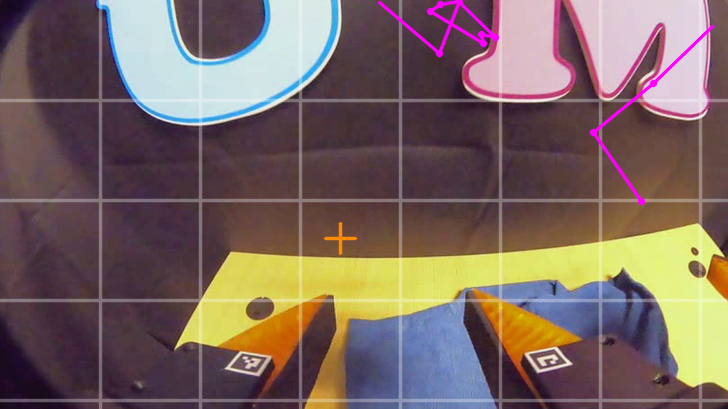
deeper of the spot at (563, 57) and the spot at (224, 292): the spot at (224, 292)
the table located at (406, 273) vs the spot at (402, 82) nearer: the spot at (402, 82)
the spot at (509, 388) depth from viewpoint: 6.7 cm
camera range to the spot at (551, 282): 38.1 cm
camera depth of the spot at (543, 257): 42.9 cm
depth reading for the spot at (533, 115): 25.1 cm
